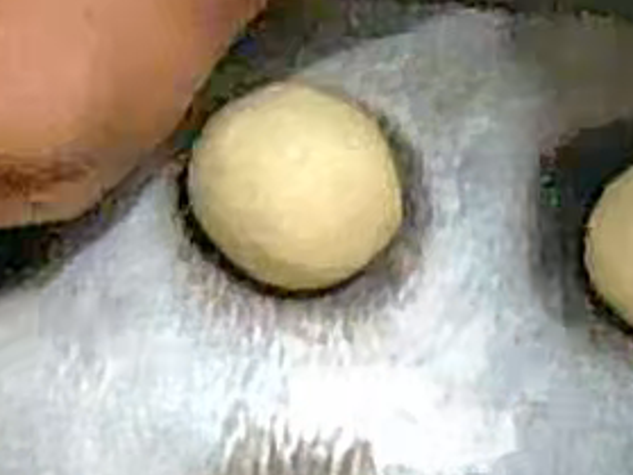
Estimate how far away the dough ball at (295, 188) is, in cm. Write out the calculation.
Opposite edges: (183, 189), (404, 189)
True span: about 6.9 cm
Apparent span = 404 - 183 = 221 px
Focal length: about 1450 px
Distance = focal length * true span / apparent span = 1450 * 6.9 / 221 = 45.3 cm
